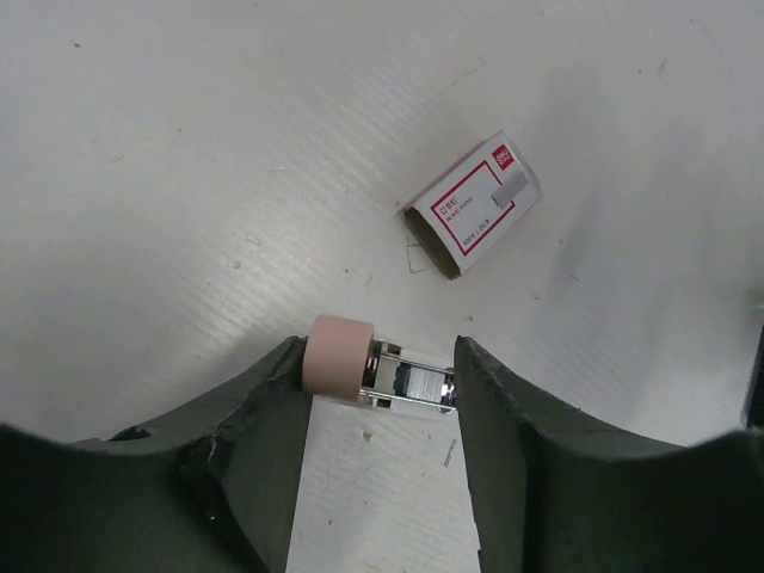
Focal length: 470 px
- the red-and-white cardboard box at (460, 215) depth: 207 millimetres
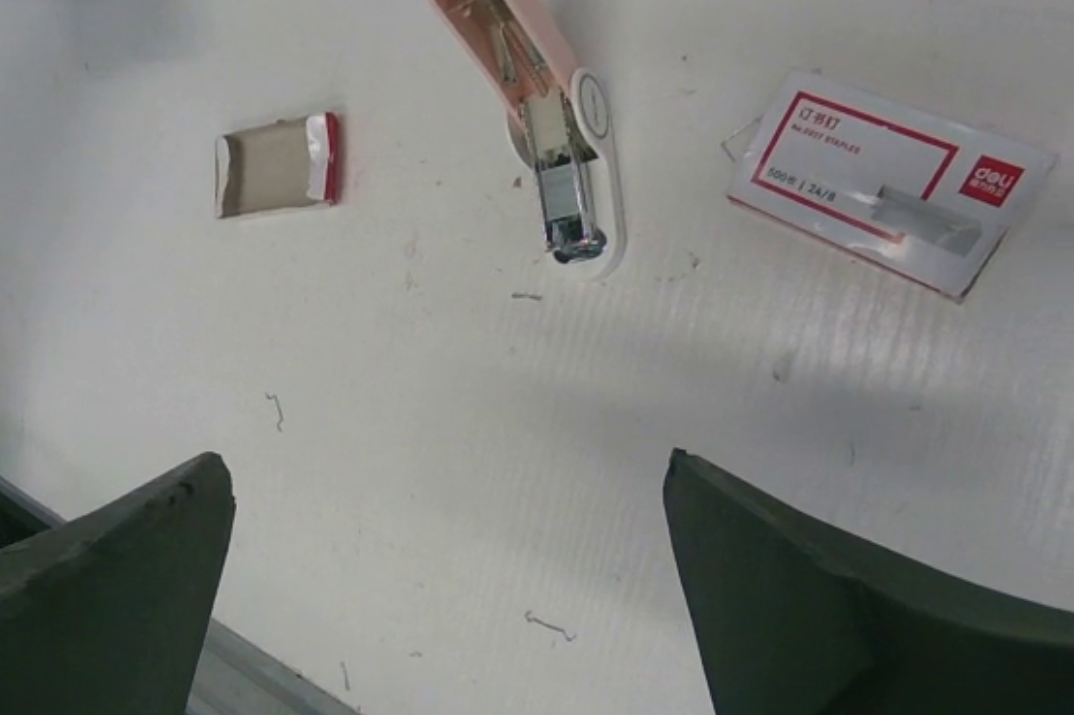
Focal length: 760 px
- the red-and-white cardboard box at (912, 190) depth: 192 millimetres
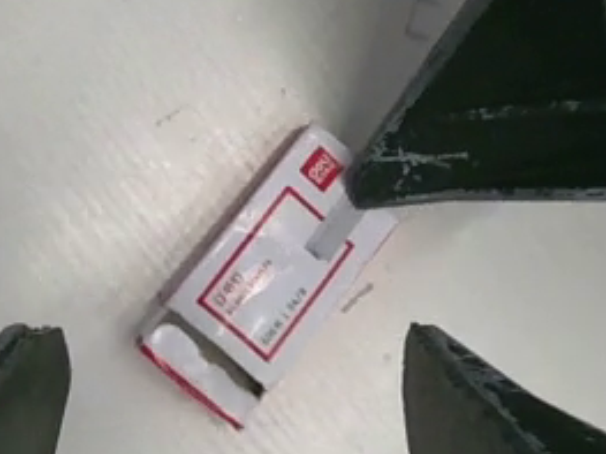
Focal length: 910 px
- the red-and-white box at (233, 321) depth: 252 millimetres
